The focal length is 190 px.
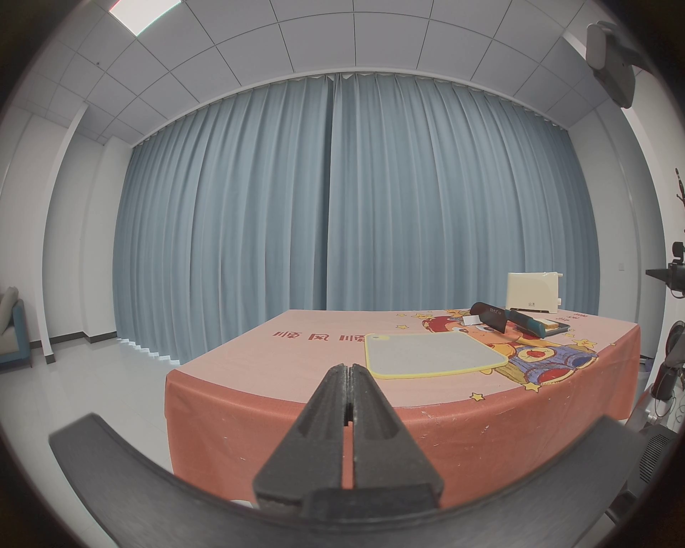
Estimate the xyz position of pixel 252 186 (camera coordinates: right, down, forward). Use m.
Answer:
(-0.708, -0.687, 1.319)

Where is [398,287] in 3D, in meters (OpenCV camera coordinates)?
(0.380, 0.101, 1.218)

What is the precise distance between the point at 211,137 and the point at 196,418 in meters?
2.287

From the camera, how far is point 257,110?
53.76 inches

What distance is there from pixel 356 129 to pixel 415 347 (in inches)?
61.58

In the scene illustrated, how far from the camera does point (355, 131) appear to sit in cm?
126.1

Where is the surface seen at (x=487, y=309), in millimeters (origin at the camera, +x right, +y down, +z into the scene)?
(416, 106, 446)

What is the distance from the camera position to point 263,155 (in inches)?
52.65

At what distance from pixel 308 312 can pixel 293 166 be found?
112.7 centimetres

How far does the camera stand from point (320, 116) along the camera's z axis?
1.290 meters

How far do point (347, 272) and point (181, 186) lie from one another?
1817 millimetres

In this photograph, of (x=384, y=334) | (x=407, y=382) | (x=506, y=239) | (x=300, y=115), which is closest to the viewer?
(x=407, y=382)

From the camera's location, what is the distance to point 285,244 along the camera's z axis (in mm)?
1270

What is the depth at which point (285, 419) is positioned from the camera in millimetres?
168

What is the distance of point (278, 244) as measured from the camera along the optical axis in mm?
1293

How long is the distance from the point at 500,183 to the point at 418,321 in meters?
1.486

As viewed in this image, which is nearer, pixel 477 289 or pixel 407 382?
pixel 407 382

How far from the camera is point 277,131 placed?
130.6 centimetres

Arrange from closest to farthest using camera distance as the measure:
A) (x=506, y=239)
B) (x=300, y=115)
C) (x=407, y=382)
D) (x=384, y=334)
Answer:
(x=407, y=382), (x=384, y=334), (x=506, y=239), (x=300, y=115)

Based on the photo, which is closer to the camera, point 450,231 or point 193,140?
point 450,231

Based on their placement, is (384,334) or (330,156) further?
(330,156)

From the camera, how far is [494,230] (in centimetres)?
116.3

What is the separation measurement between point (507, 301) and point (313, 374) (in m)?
0.838
